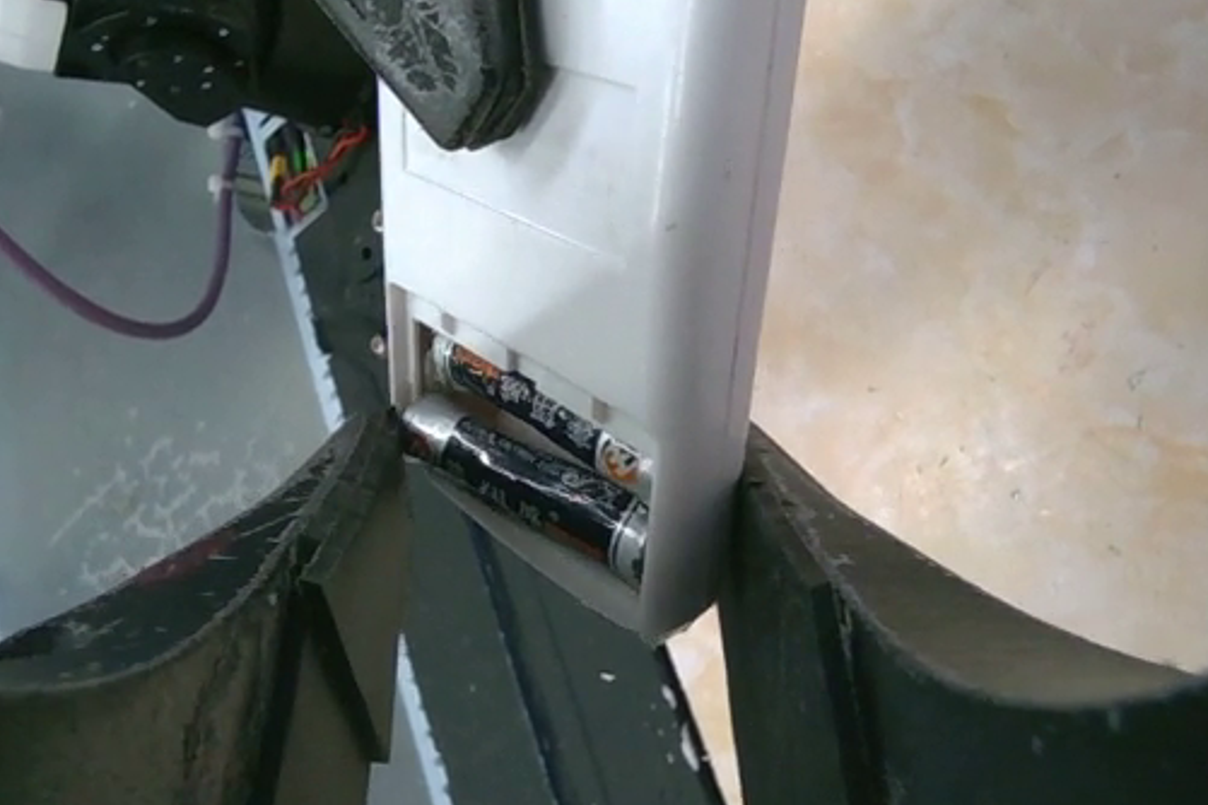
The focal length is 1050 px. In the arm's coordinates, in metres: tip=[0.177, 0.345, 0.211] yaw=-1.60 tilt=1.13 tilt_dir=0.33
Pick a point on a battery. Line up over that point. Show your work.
Battery: at (534, 485)
Going straight down, the gripper lands at: (561, 437)
Error right in the picture ≈ 0.011 m (as if seen from straight overhead; perspective puts the point's pixel left of the landing spot)
Error up in the picture ≈ -0.006 m
Picture right, in the arm's axes = (cos(yaw), sin(yaw)) = (cos(-1.60), sin(-1.60)) = (-0.029, -1.000)
Picture up, in the arm's axes = (-sin(yaw), cos(yaw)) = (1.000, -0.029)
Move = error right × picture right + error up × picture up = 0.011 × (-0.029, -1.000) + (-0.006) × (1.000, -0.029) = (-0.006, -0.011) m
Target = tip + move = (0.177, 0.345) + (-0.006, -0.011) = (0.171, 0.334) m
Length of the move = √((-0.006)² + (-0.011)²) = 0.013 m
Lined up before the move (within 0.02 m)? 0.013 < 0.02, so yes
